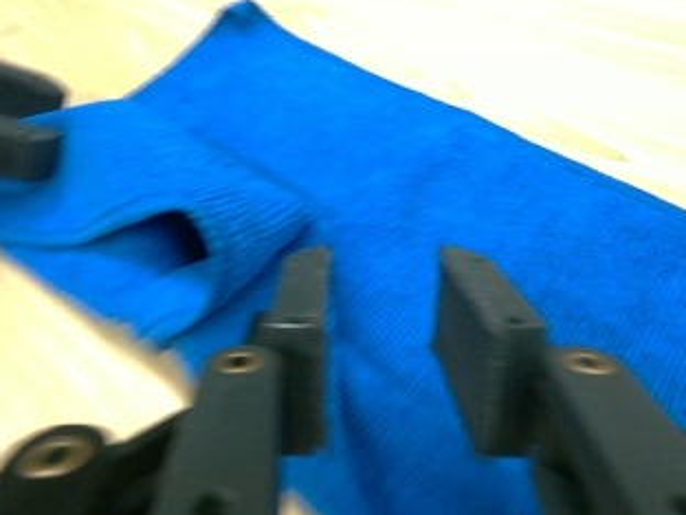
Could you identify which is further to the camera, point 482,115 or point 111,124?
point 482,115

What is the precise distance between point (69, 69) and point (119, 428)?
21.4 centimetres

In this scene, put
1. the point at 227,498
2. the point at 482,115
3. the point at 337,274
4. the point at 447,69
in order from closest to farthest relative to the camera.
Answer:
the point at 227,498 → the point at 337,274 → the point at 482,115 → the point at 447,69

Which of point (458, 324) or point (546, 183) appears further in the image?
point (546, 183)

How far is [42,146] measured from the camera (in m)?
0.18

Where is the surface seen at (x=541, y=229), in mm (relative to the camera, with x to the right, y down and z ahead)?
(72, -10, 173)

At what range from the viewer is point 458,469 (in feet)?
0.40

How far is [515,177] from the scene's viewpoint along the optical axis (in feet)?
0.61

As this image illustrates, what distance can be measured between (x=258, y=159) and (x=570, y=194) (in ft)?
0.42

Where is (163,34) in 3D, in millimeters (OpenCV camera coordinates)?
(-104, -130, 276)

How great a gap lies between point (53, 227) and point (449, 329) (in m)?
0.16

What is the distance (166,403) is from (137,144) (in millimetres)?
95

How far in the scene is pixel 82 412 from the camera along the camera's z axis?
0.15 meters

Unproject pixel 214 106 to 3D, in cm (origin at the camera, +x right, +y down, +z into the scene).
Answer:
(-6.2, -7.3, 23.0)

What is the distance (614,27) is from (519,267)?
158 mm

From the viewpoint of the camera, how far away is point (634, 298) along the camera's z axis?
0.15 meters

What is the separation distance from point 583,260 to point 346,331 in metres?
0.09

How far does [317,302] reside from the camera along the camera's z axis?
82 millimetres

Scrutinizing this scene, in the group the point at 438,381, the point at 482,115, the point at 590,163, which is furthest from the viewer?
the point at 482,115

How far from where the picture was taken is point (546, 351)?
0.236 ft

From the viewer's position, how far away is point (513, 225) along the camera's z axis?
175mm

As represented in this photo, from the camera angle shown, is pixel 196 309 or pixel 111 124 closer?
pixel 196 309

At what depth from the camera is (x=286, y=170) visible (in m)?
0.20
